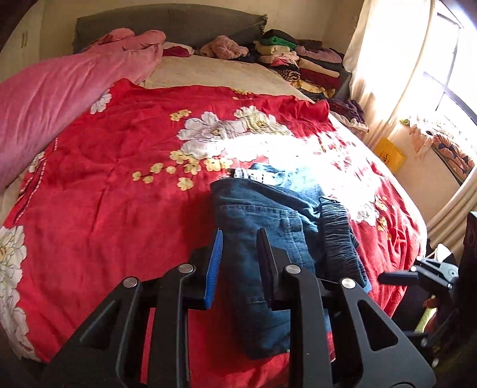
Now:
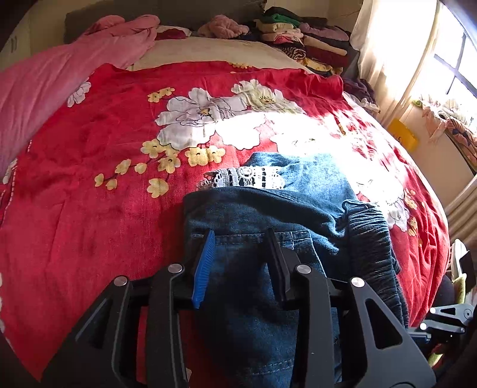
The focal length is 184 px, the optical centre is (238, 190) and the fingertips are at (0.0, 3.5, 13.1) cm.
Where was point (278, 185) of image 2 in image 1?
[272, 184]
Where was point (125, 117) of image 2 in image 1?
[154, 131]
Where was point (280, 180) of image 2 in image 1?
[273, 181]
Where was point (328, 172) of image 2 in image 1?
[306, 179]
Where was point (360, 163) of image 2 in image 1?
[335, 174]
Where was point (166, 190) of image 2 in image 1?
[191, 186]
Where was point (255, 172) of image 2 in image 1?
[257, 174]
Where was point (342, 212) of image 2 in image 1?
[318, 204]
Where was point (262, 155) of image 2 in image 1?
[259, 165]
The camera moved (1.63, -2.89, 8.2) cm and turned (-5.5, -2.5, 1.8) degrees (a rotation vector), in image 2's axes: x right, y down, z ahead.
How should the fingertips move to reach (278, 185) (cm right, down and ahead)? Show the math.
In image 1: (272, 184)
Lens distortion: small
Corrected for the turn = (272, 184) rotated by (5.5, 2.5, -1.8) degrees = (280, 165)
Parallax in y = 165 - 185 = -20 px
Pixels from centre = 165 - 190 = -25 px
Depth = (focal length · move down - pixels from centre · move ahead) / parallax = (184 · (-2.89) - (-25) · 8.2) / (-20) = (-531.76 - (-205)) / (-20) = -326.76 / (-20) = 16.3 cm
Right of the camera = (x - centre x) · depth / focal length = (278 - 238) · 16.3 / 184 = 3.5 cm
Down from the camera = (y - centre y) · depth / focal length = (185 - 190) · 16.3 / 184 = -0.4 cm
Offset = (right, down, depth) - fingertips = (3.5, -0.4, 16.3) - (0.0, 3.5, 13.1) = (3.5, -3.9, 3.2) cm
Between the fingers? no
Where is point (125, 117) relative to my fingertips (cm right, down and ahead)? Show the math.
In image 1: (154, 131)
Lens distortion: too large to triangulate
Depth ≈ 21.7 cm
Right of the camera ≈ -16.4 cm
Down from the camera ≈ -10.6 cm
Offset = (right, down, depth) - fingertips = (-16.4, -10.6, 21.7) - (0.0, 3.5, 13.1) = (-16.4, -14.1, 8.6) cm
Between the fingers? no
